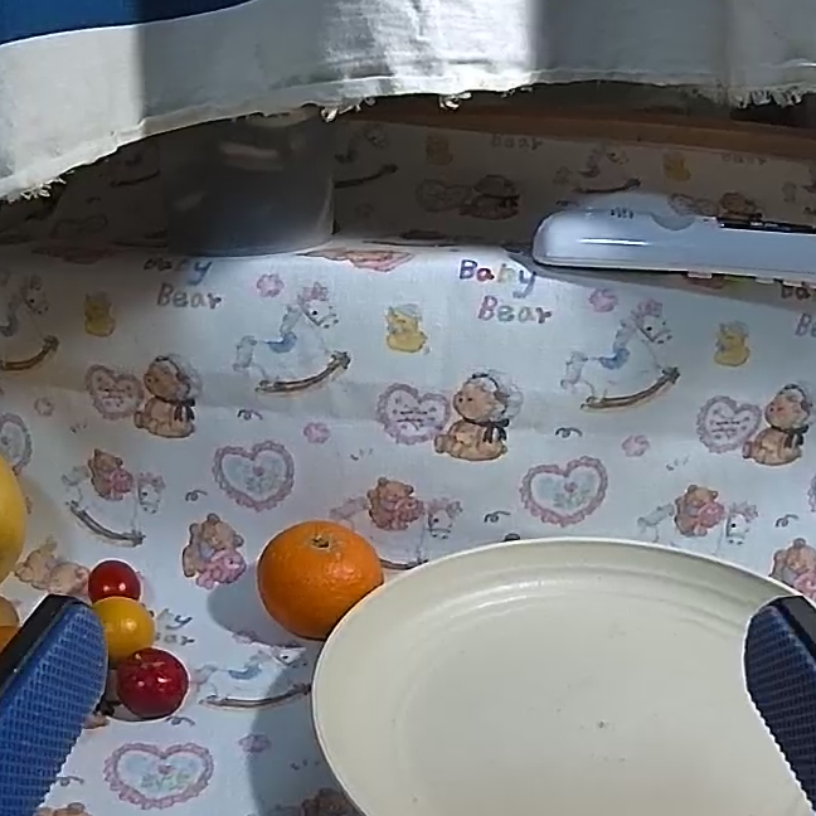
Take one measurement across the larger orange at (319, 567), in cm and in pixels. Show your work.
Physical size ≈ 4.7 cm
Opposite edges: (270, 615), (355, 533)
Size in pixels = sqrt((355 - 270)^2 + (615 - 533)^2) = 118 px
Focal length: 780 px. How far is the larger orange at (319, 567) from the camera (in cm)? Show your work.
Distance from the camera = focal length * physical size / size in pixels = 780 * 4.7 / 118 = 31.1 cm
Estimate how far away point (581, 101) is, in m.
0.429
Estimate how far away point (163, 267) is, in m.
0.307
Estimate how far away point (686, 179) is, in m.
0.398
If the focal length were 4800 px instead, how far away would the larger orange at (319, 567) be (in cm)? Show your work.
Distance from the camera = focal length * physical size / size in pixels = 4800 * 4.7 / 118 = 191.2 cm
